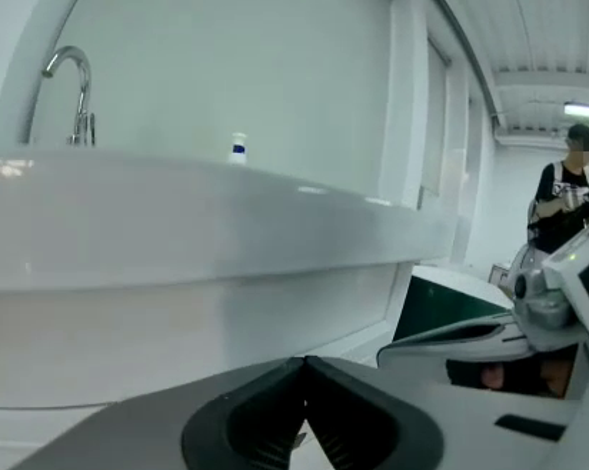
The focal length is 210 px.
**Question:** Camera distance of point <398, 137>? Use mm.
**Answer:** Approximately 1091 millimeters

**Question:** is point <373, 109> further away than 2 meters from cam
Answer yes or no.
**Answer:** No

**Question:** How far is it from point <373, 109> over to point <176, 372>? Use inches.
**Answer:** Approximately 51.9 inches

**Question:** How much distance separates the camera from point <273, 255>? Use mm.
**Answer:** Approximately 96 millimeters

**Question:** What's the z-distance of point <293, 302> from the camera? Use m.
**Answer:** Approximately 0.159 meters

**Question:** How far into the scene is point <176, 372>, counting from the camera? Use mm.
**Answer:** Approximately 112 millimeters

